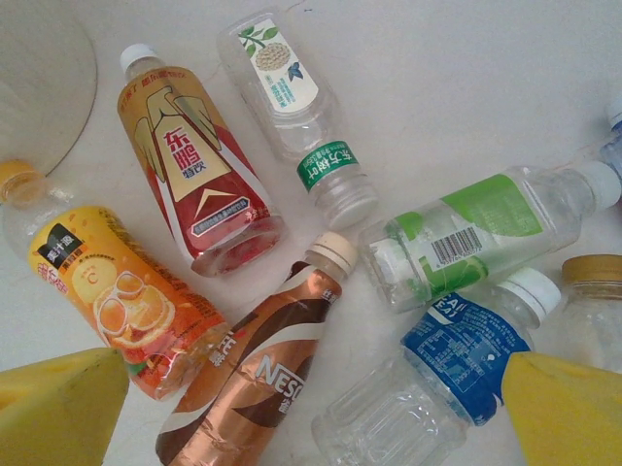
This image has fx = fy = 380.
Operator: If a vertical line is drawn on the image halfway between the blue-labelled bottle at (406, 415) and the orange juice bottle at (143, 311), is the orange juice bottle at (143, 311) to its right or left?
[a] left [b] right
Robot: a
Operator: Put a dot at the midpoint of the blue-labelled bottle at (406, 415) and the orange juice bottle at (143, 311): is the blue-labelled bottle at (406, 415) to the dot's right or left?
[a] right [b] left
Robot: a
